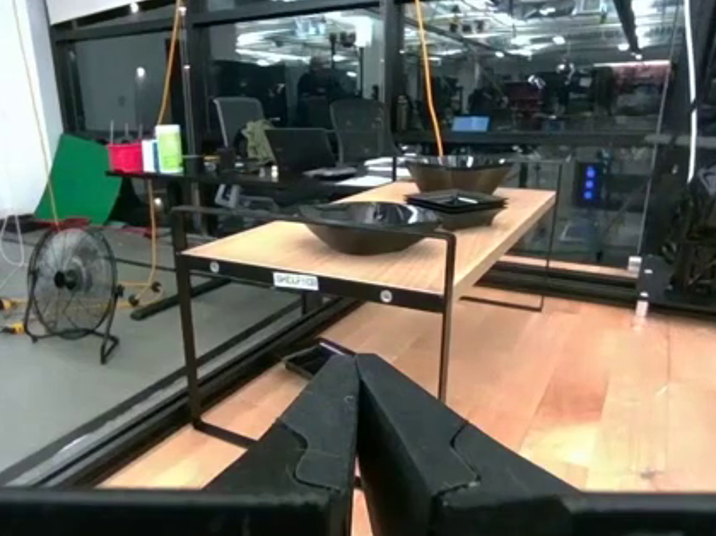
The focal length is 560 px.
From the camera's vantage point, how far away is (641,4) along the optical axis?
3256 millimetres

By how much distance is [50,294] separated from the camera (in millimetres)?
2725

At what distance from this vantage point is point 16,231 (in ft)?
15.796

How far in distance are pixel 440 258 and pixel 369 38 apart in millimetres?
3598

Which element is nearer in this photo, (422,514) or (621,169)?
(422,514)

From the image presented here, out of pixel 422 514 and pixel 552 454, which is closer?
pixel 422 514

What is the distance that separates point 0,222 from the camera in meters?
4.490

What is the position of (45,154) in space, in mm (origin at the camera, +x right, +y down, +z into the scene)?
(-2736, -998, 4602)

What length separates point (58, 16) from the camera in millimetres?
4261

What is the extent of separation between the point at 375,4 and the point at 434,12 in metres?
0.379

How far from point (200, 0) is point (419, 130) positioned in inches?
71.34

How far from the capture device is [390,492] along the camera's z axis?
76 mm

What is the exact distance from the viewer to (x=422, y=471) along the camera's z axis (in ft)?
0.205

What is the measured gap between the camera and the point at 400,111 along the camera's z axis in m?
3.662

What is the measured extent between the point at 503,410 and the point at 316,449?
43.9cm

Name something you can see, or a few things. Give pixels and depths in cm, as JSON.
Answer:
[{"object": "shelf", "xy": [337, 268], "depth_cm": 35.8}]

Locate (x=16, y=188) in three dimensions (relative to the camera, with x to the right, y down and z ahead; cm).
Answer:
(-293.9, -68.7, 448.9)

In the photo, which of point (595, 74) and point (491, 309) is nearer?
point (491, 309)
